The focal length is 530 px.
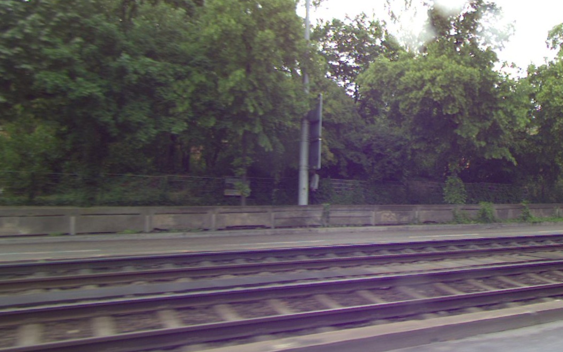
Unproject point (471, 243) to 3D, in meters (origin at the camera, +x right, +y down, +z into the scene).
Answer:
(4.65, 1.59, 12.39)

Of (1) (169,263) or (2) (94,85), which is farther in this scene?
(2) (94,85)

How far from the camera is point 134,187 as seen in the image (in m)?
26.6

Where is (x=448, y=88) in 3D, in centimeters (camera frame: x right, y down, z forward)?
(711, -358, 2170)

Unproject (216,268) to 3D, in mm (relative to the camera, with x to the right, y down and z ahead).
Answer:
(-1028, 1457, 8936)

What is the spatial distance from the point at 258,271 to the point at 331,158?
60.4 ft

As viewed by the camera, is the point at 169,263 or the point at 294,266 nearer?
the point at 294,266

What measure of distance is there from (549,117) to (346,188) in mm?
12592

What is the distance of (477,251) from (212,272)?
5.66 m

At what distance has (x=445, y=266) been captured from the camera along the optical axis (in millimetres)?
8006

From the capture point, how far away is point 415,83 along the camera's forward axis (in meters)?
24.2

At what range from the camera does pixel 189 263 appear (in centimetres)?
994

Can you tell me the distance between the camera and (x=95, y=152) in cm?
1979

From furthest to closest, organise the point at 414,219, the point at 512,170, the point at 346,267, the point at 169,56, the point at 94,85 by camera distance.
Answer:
the point at 512,170 > the point at 414,219 > the point at 169,56 > the point at 94,85 > the point at 346,267

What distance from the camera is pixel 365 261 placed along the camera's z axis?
31.3ft

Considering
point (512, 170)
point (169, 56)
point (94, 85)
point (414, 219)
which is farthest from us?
point (512, 170)

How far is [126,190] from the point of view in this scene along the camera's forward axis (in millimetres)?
26260

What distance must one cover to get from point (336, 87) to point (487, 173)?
11106 millimetres

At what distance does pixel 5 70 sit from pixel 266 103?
792 centimetres

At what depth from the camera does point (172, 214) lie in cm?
1855

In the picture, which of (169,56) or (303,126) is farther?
(303,126)

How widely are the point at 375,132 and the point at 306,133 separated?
22.1 ft

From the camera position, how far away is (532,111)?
1130 inches
